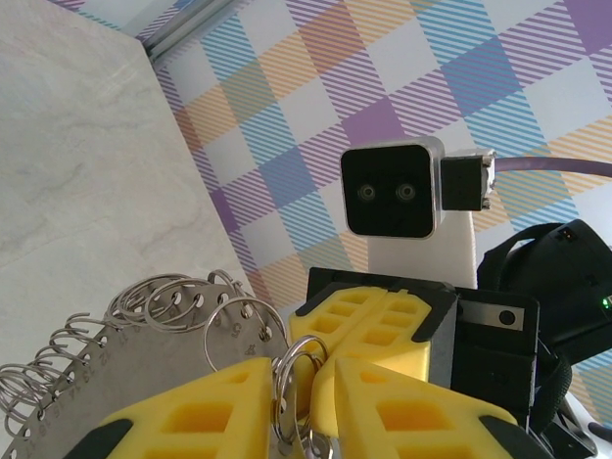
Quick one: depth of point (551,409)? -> 218 millimeters.
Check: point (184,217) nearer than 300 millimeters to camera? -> No.
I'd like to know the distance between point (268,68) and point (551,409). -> 646 millimeters.
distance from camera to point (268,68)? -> 689 millimeters.
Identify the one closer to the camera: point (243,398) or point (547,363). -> Point (243,398).
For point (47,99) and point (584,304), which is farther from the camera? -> Point (47,99).
